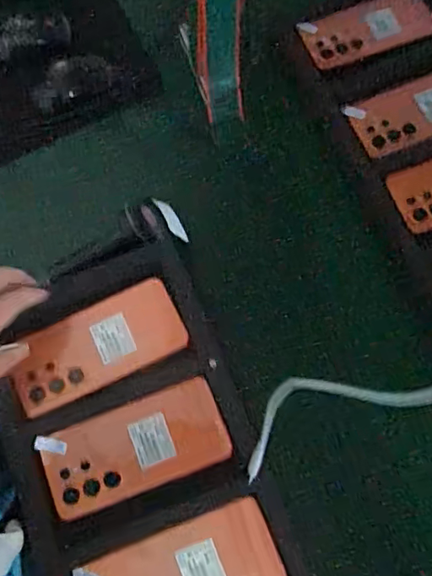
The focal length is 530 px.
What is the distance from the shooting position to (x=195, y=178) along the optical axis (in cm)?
65.4

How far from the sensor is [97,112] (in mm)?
659

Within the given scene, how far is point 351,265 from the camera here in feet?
2.000

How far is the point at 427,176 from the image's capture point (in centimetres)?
64.2

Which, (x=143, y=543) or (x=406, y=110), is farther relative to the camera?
(x=406, y=110)

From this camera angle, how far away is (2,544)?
1.369 feet

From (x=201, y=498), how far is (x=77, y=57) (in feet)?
1.764

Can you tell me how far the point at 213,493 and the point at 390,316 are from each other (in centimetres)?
26.6

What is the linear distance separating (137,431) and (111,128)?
1.221ft

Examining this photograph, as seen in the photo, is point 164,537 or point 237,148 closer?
point 164,537

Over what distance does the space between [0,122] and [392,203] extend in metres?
0.484

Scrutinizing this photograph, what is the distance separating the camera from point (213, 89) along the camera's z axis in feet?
2.143

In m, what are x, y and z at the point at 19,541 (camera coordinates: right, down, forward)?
(-0.164, 0.212, 0.433)

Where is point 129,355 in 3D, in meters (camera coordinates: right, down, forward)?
(-0.083, 0.064, 0.504)

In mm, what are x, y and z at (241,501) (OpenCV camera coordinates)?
(22, 189, 477)

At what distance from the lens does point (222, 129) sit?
2.154 feet

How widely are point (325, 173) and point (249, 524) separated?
0.396 metres

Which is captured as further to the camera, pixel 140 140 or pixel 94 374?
pixel 140 140

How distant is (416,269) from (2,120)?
52.4cm

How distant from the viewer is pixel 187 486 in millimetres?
483

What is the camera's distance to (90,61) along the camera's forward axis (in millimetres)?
665
